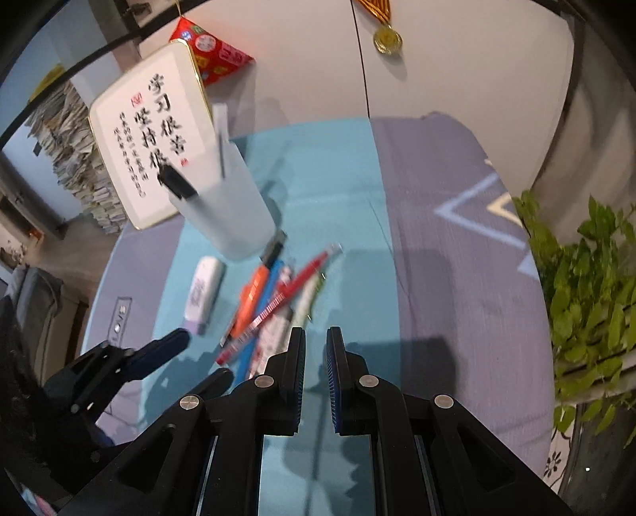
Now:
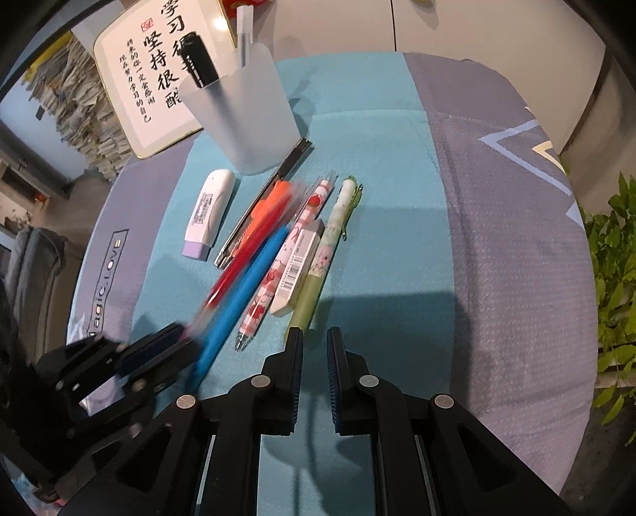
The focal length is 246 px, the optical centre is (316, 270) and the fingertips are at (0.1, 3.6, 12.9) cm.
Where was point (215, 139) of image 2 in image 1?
[203, 235]
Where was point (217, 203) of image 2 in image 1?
[209, 288]
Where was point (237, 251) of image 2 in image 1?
[230, 329]
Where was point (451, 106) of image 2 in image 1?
[410, 179]
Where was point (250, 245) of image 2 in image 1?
[241, 324]
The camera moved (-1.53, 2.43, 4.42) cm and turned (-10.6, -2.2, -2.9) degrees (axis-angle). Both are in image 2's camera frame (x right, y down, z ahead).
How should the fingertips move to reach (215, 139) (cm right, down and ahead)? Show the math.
Match in image 1: (203, 235)
Lens distortion: too large to triangulate
Depth by eye ≈ 15.9 cm
Right of the camera ≈ -7.8 cm
Down from the camera ≈ -10.2 cm
From the fingertips = (right, down, depth) - fingertips = (-7.8, -10.2, 15.9) - (0.1, 3.6, 12.9) = (-7.9, -13.8, 3.0) cm
If I closed now, would that point be between the fingertips? no
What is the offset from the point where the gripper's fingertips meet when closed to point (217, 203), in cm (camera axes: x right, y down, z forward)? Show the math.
Match in image 1: (209, 288)
Lens distortion: too large to triangulate
Depth by eye ≈ 17.5 cm
Right of the camera ≈ -7.7 cm
Down from the camera ≈ -5.2 cm
From the fingertips = (right, down, depth) - fingertips = (-7.7, -5.2, 17.5) - (0.1, 3.6, 12.9) = (-7.8, -8.8, 4.6) cm
If I closed now, would that point be between the fingertips? no
